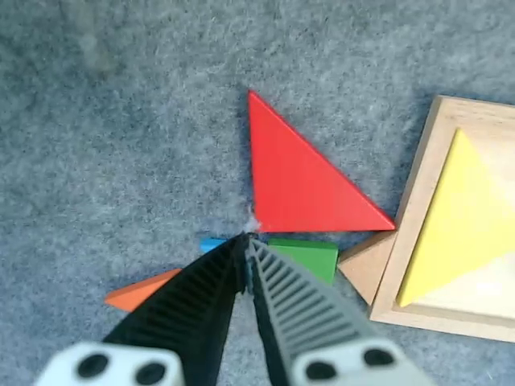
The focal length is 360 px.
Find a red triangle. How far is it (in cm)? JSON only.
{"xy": [294, 185], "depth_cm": 16.5}
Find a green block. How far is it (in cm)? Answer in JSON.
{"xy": [309, 255], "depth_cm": 18.0}
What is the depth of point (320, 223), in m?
0.172
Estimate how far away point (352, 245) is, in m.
0.187
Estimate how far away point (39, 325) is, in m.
0.223
